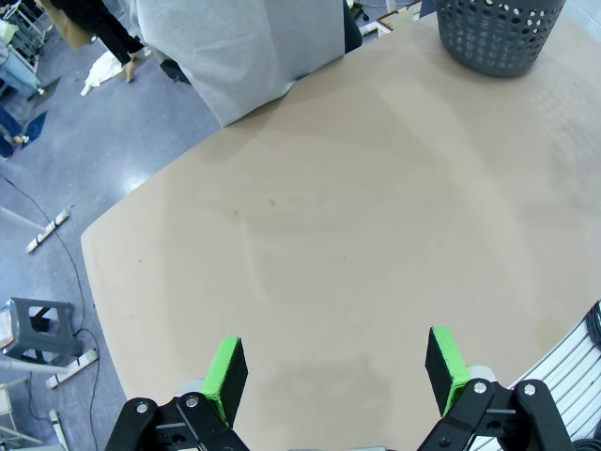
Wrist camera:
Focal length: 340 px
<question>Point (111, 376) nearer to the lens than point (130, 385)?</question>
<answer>No.</answer>
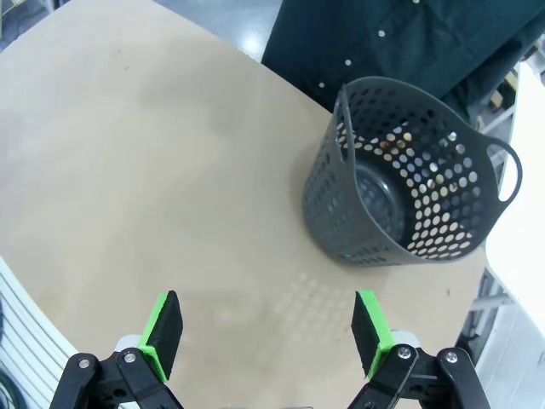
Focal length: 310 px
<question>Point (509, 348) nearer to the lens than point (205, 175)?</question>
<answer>No.</answer>
